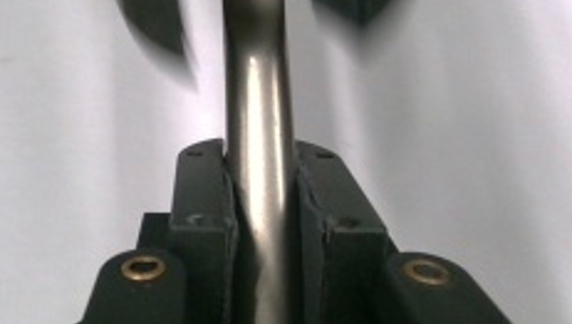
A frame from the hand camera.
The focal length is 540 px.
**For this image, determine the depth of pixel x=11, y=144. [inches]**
5.7 in

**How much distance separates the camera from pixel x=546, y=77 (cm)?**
17.8 cm

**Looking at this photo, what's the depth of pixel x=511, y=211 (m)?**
0.162 m

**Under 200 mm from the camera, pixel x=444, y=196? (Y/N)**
Y

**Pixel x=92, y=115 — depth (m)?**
0.152 m

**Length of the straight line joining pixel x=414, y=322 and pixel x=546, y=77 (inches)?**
5.4 in

